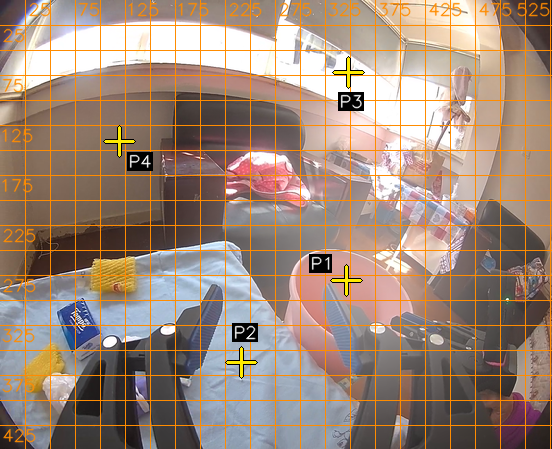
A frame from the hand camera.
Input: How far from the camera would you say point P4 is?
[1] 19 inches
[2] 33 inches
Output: [2]
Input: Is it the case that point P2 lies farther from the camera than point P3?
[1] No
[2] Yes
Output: [1]
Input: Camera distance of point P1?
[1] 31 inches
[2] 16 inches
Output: [2]
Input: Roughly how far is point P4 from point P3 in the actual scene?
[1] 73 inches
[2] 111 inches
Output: [1]
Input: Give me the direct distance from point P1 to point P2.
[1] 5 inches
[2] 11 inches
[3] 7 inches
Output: [2]
